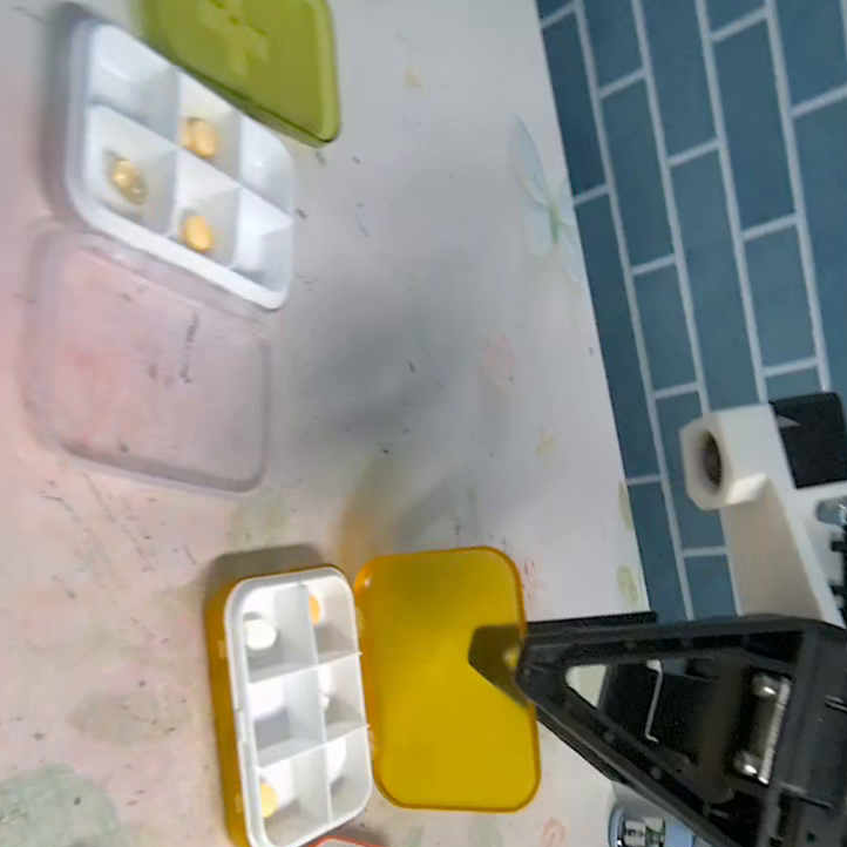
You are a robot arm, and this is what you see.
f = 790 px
After a vertical flip (top swapped with bottom), which half of the image would the green lid be in, left or right?
Answer:
left
To get the green lid more centred, should the arm rotate the camera a bit left?
Answer:
yes
